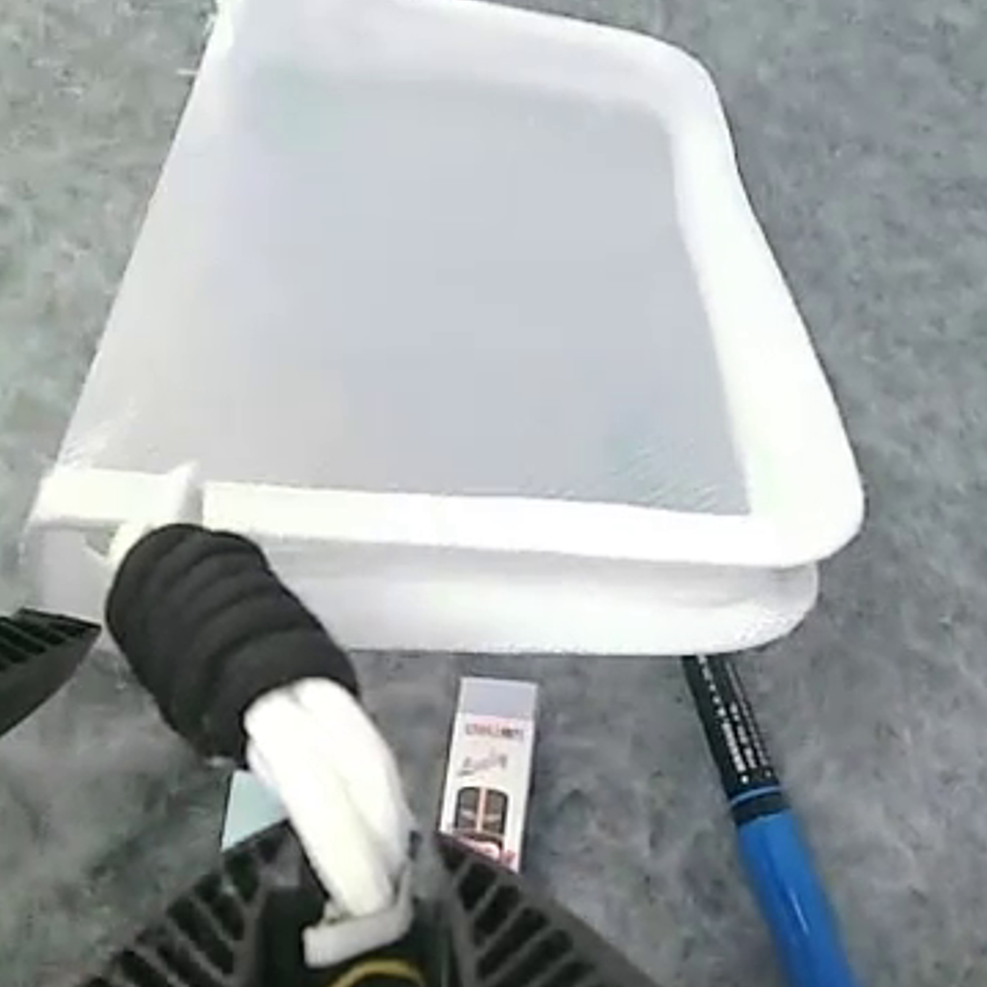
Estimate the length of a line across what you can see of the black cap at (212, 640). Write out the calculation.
Real span ≈ 1.7 cm
Opposite edges: (146, 686), (286, 590)
Span in pixels = √((286 - 146)² + (686 - 590)²) = 170 px
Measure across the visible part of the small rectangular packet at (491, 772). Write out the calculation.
Real span ≈ 1.6 cm
Opposite edges: (445, 768), (530, 776)
Span in pixels = √((530 - 445)² + (776 - 768)²) = 85 px
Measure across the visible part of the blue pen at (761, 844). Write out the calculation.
Real span ≈ 1.3 cm
Opposite edges: (739, 853), (801, 830)
Span in pixels = √((801 - 739)² + (853 - 830)²) = 66 px
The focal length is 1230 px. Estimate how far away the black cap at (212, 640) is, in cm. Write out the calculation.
Distance from the camera = focal length · real span / span in pixels = 1230 · 1.7 / 170 = 12.3 cm
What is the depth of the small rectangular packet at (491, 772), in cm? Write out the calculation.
Distance from the camera = focal length · real span / span in pixels = 1230 · 1.6 / 85 = 23.2 cm
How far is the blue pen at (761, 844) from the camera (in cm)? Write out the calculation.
Distance from the camera = focal length · real span / span in pixels = 1230 · 1.3 / 66 = 24.2 cm
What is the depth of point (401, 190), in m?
0.314
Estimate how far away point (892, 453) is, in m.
0.294
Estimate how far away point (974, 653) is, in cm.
27.2
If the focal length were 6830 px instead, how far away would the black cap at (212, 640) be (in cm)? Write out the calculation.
Distance from the camera = focal length · real span / span in pixels = 6830 · 1.7 / 170 = 68.3 cm
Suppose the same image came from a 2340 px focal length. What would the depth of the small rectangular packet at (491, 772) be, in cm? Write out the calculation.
Distance from the camera = focal length · real span / span in pixels = 2340 · 1.6 / 85 = 44.0 cm
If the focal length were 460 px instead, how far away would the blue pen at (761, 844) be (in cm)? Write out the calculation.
Distance from the camera = focal length · real span / span in pixels = 460 · 1.3 / 66 = 9.1 cm
